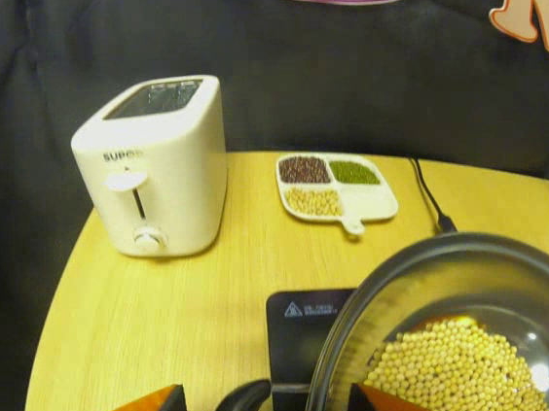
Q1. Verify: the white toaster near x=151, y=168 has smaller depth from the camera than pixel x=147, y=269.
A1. yes

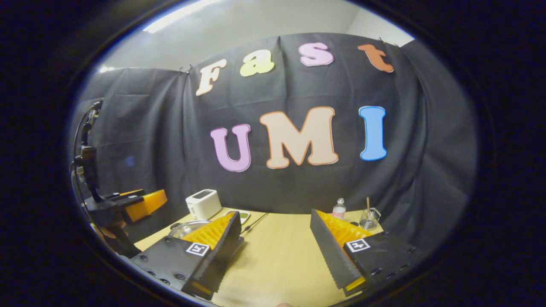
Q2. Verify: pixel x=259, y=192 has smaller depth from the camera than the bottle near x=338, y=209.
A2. no

